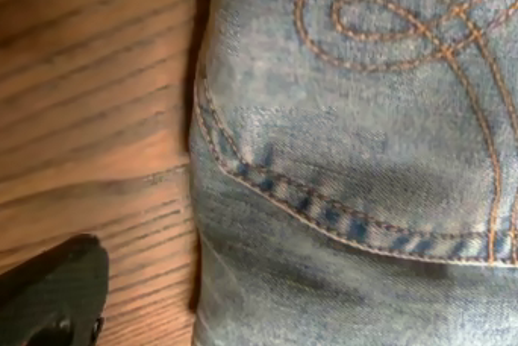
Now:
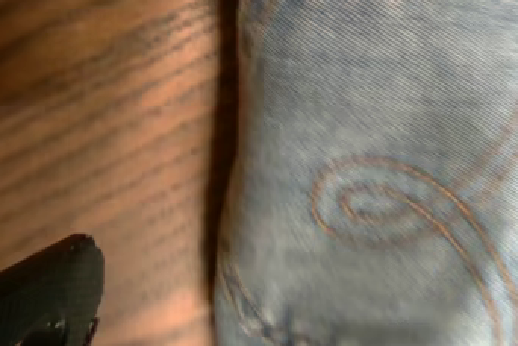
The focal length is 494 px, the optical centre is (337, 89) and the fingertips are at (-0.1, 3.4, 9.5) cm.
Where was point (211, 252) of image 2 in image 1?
[190, 88]
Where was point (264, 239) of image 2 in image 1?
[242, 57]
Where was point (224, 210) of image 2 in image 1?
[205, 36]
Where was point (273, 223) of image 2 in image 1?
[252, 38]
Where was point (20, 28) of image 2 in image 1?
out of view
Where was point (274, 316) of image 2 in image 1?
[253, 152]
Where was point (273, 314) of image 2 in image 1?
[251, 151]
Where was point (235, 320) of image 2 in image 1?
[211, 157]
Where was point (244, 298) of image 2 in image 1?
[220, 131]
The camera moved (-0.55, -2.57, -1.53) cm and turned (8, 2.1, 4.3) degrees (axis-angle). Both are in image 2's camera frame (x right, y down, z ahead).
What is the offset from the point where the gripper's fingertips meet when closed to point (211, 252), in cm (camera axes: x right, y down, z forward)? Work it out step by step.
Same point in image 1: (190, 88)
Lens distortion: small
With the camera's turn undone = (190, 88) rotated by (-8, -2.1, -4.3) degrees = (171, 170)
Parallax in y = 170 − 252 = -82 px
Pixels from centre = 170 − 89 = 81 px
Depth = (focal length × move down − pixels from centre × move ahead) ÷ parallax = (494 × (-2.57) − 81 × (-1.53)) ÷ (-82) = (-1269.58 − (-123.93)) ÷ (-82) = -1145.65 ÷ (-82) = 14.0 cm
Right of the camera = (x − centre x) × depth ÷ focal length = (211 − 337) × 14.0 ÷ 494 = -3.6 cm
Down from the camera = (y − centre y) × depth ÷ focal length = (252 − 89) × 14.0 ÷ 494 = 4.6 cm
From the fingertips = (right, down, depth) − fingertips = (-3.6, 4.6, 14.0) − (-0.1, 3.4, 9.5) = (-3.5, 1.2, 4.5) cm
Would the fingertips close on that exact spot? no
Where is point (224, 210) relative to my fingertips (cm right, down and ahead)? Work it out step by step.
Same point in image 1: (205, 36)
Lens distortion: small
With the camera's turn undone = (205, 36) rotated by (-8, -2.1, -4.3) degrees = (185, 116)
Parallax in y = 116 − 210 = -94 px
Pixels from centre = 116 − 89 = 27 px
Depth = (focal length × move down − pixels from centre × move ahead) ÷ parallax = (494 × (-2.57) − 27 × (-1.53)) ÷ (-94) = (-1269.58 − (-41.31)) ÷ (-94) = -1228.27 ÷ (-94) = 13.1 cm
Right of the camera = (x − centre x) × depth ÷ focal length = (224 − 337) × 13.1 ÷ 494 = -3.0 cm
Down from the camera = (y − centre y) × depth ÷ focal length = (210 − 89) × 13.1 ÷ 494 = 3.2 cm
From the fingertips = (right, down, depth) − fingertips = (-3.0, 3.2, 13.1) − (-0.1, 3.4, 9.5) = (-2.9, -0.2, 3.6) cm
Would the fingertips close on that exact spot? no
